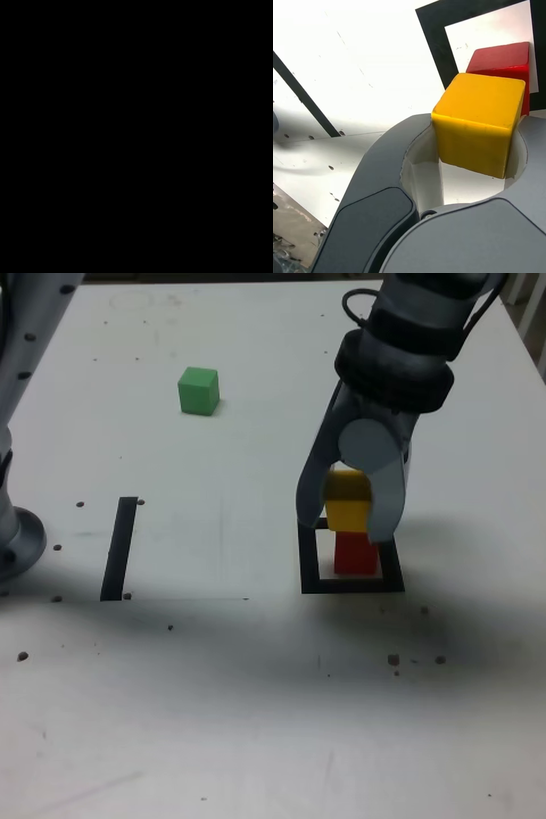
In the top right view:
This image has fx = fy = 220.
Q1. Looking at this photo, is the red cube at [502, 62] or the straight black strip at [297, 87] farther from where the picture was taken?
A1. the straight black strip

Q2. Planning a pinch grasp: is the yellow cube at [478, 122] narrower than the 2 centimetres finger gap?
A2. no

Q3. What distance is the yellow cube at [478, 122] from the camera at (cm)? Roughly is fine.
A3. 10 centimetres

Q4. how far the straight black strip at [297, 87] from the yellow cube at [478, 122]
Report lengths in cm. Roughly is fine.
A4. 25 centimetres

